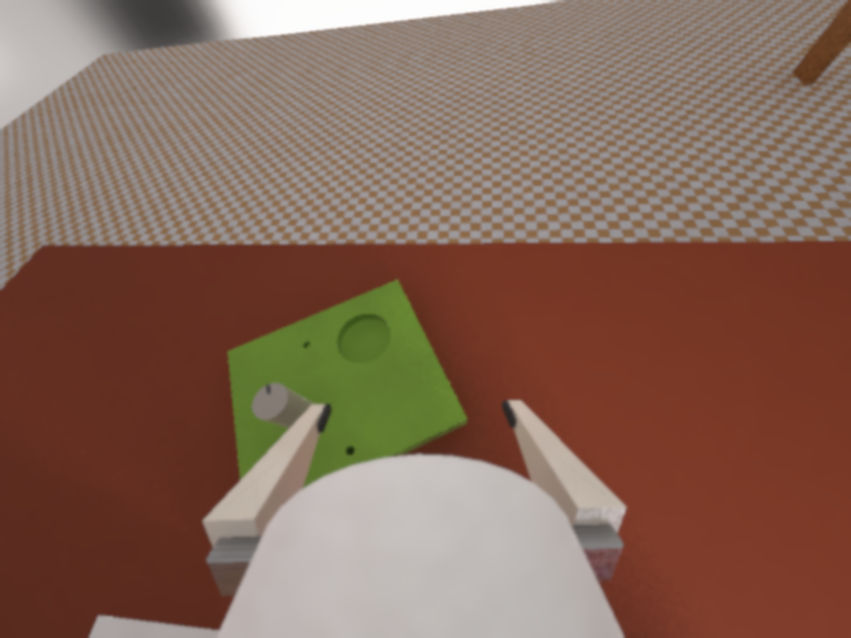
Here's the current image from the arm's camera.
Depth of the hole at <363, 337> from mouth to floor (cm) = 1.0
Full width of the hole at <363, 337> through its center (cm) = 4.8
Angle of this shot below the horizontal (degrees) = 60
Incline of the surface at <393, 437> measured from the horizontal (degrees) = 0
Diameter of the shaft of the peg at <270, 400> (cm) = 2.3
